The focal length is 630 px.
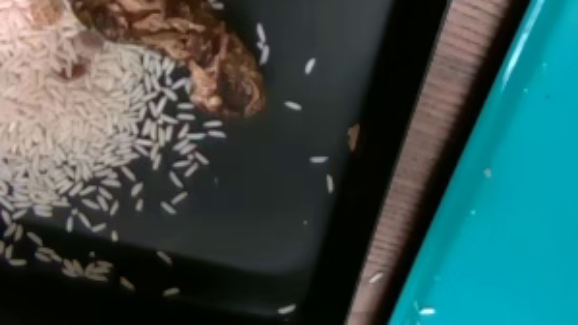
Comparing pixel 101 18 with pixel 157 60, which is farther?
pixel 157 60

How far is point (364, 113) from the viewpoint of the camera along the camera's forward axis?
22.7 cm

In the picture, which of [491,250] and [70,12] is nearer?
[70,12]

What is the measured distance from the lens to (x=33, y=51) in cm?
22.0

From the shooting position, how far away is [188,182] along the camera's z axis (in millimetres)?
239

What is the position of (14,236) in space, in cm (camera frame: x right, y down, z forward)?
(-10.0, 2.7, 24.7)

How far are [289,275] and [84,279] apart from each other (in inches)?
3.07

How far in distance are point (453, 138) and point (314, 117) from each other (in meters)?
0.054

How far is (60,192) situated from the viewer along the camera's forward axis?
240 millimetres

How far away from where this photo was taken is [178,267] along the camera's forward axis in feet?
0.821

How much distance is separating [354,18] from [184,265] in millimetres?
114

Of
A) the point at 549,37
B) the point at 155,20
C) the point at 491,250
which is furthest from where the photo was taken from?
the point at 491,250

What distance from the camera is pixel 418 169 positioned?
238 millimetres

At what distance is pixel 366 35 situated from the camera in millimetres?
219

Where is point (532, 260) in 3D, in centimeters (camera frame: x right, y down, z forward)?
(9.9, 4.0, 24.5)

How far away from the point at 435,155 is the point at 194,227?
0.314ft

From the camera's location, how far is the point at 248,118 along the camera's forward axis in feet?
0.755

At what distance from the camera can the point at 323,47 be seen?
221 millimetres

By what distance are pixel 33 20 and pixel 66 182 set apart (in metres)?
0.059

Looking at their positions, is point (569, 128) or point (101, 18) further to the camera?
point (569, 128)

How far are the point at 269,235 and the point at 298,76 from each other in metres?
0.063

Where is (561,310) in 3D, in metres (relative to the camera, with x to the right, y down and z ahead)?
(0.115, 0.062, 0.252)

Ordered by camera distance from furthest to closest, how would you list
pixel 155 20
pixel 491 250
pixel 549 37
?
1. pixel 491 250
2. pixel 549 37
3. pixel 155 20
